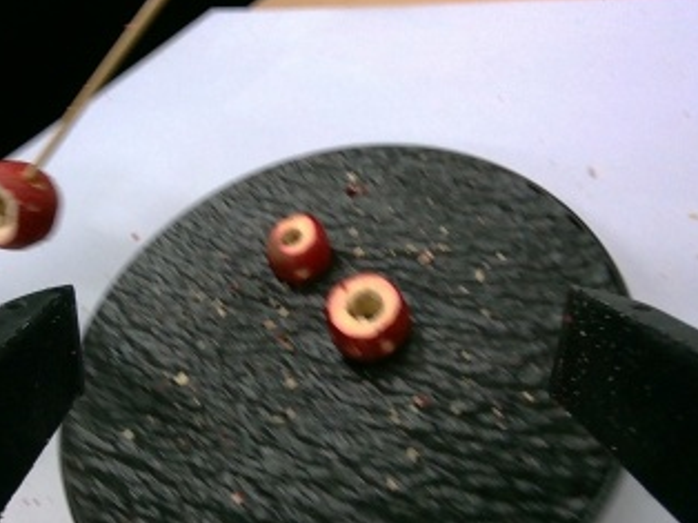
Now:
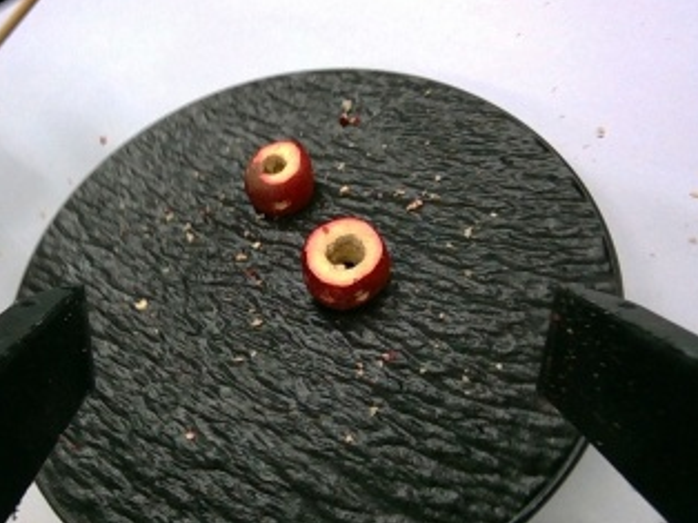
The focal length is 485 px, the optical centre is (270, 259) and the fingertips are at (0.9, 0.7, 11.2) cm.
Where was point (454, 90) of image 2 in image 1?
[447, 152]
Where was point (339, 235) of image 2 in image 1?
[356, 290]
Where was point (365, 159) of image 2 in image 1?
[375, 222]
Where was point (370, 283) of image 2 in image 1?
[392, 332]
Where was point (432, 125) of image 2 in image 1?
[432, 185]
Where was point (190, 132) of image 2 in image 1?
[213, 219]
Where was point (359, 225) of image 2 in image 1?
[374, 280]
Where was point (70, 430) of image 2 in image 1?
[120, 503]
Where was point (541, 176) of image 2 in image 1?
[539, 217]
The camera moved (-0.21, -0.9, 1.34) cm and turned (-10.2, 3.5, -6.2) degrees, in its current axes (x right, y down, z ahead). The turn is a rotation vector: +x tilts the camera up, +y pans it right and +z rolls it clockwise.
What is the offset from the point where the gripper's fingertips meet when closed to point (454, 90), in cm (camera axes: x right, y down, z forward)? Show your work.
Match in image 1: (447, 152)
Lens distortion: small
Corrected for the turn = (447, 152) rotated by (10.2, -3.5, 6.2) degrees = (438, 80)
Parallax in x = 438 - 454 = -16 px
Pixels from centre = 438 - 270 = 168 px
Depth = (focal length × move right - pixels from centre × move ahead) / parallax = (485 × (-0.21) - 168 × 1.34) / (-16) = (-101.85 - 225.12) / (-16) = -326.97 / (-16) = 20.4 cm
Right of the camera = (x - centre x) × depth / focal length = (454 - 270) × 20.4 / 485 = 7.7 cm
Down from the camera = (y - centre y) × depth / focal length = (90 - 259) × 20.4 / 485 = -7.1 cm
From the fingertips = (right, down, depth) - fingertips = (7.7, -7.1, 20.4) - (0.9, 0.7, 11.2) = (6.8, -7.8, 9.2) cm
Is that point where the fingertips would close? no
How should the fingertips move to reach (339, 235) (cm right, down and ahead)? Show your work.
Match in image 1: (356, 290)
Lens distortion: small
Corrected for the turn = (356, 290) rotated by (10.2, -3.5, 6.2) degrees = (327, 211)
Parallax in y = 211 - 235 = -24 px
Pixels from centre = 211 - 259 = -48 px
Depth = (focal length × move down - pixels from centre × move ahead) / parallax = (485 × (-0.9) - (-48) × 1.34) / (-24) = (-436.5 - (-64.32)) / (-24) = -372.18 / (-24) = 15.5 cm
Right of the camera = (x - centre x) × depth / focal length = (339 - 270) × 15.5 / 485 = 2.2 cm
Down from the camera = (y - centre y) × depth / focal length = (235 - 259) × 15.5 / 485 = -0.8 cm
From the fingertips = (right, down, depth) - fingertips = (2.2, -0.8, 15.5) - (0.9, 0.7, 11.2) = (1.3, -1.5, 4.3) cm
Is that point where the fingertips would close? no
